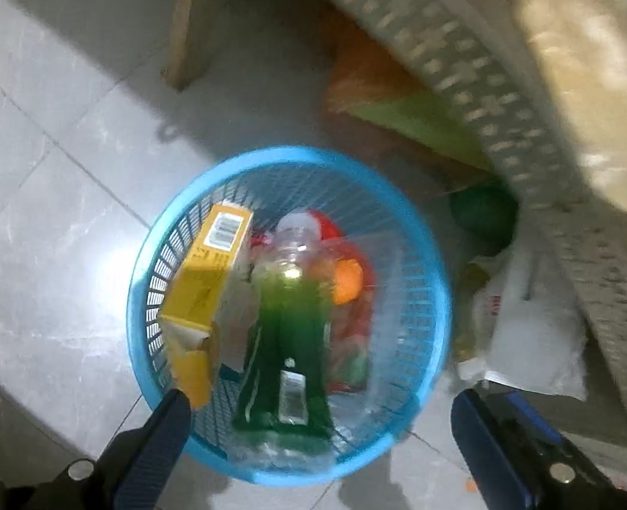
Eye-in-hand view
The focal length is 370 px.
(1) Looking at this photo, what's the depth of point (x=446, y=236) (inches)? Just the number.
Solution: 22
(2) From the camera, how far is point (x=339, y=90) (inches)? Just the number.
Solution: 15
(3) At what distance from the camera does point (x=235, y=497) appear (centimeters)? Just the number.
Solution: 41
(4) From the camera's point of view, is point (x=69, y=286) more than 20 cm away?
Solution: yes
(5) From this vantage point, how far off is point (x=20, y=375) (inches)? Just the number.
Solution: 13
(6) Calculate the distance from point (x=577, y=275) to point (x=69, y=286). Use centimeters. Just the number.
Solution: 49
